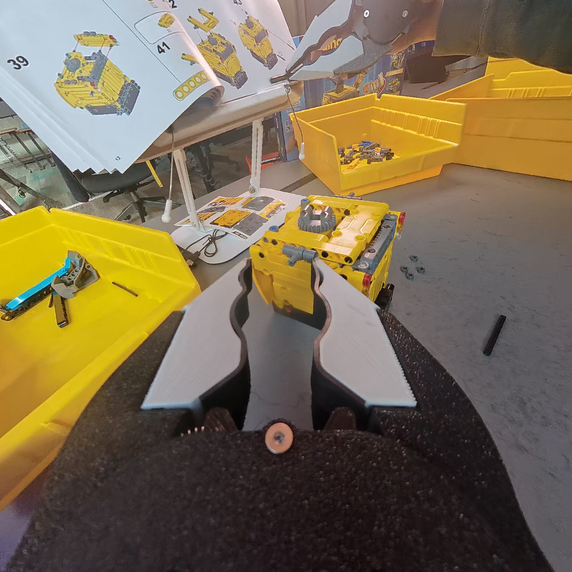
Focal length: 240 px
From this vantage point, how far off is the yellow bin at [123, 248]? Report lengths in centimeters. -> 26.6 centimeters
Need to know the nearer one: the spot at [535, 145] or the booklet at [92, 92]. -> The booklet at [92, 92]
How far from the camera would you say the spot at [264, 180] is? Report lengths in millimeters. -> 558 millimeters
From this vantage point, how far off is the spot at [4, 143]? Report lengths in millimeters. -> 3416 millimeters
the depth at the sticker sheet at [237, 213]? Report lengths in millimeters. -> 420 millimeters
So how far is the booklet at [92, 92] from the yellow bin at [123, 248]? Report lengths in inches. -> 5.4 inches
